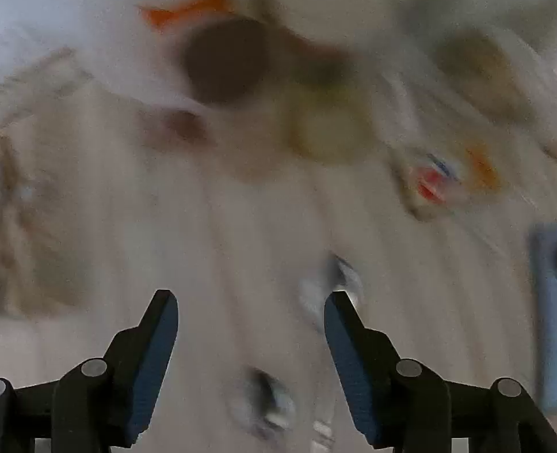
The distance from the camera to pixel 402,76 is 9.9 in.
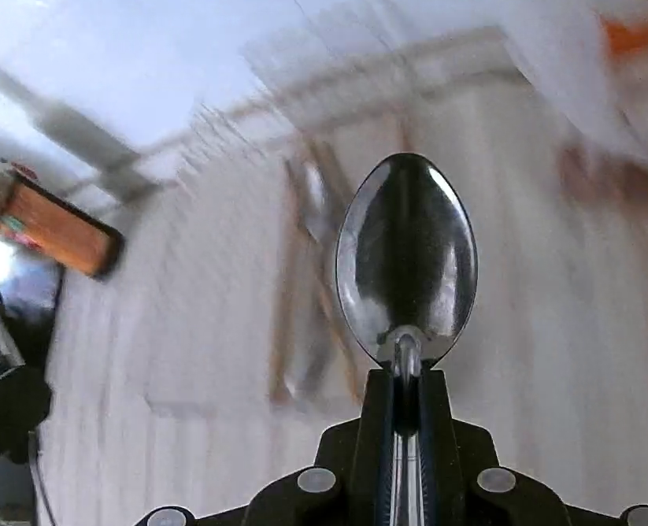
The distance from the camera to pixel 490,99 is 13.5 in.
